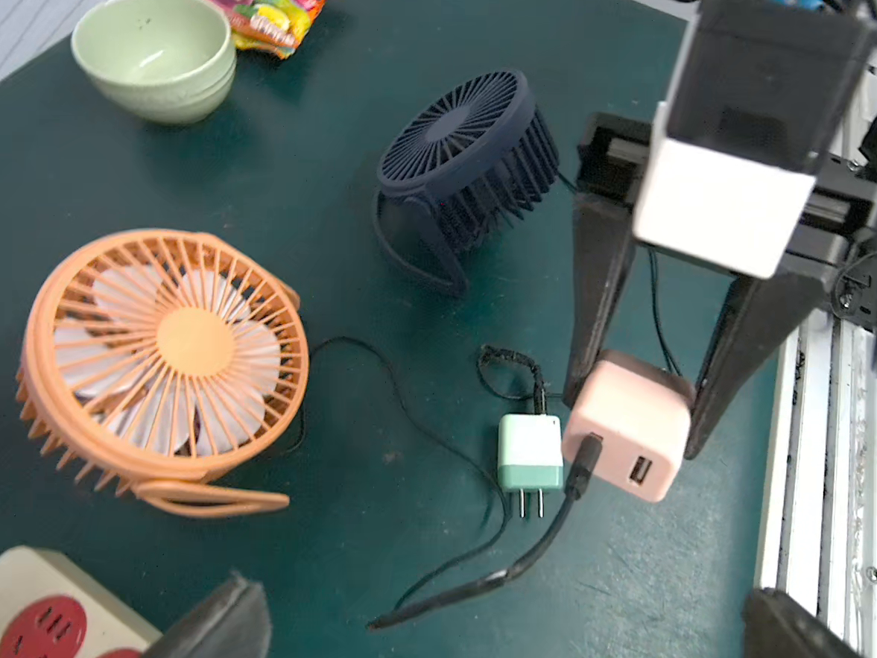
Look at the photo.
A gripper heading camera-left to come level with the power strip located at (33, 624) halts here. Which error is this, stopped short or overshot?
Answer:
stopped short
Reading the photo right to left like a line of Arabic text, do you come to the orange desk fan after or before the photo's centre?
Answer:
after
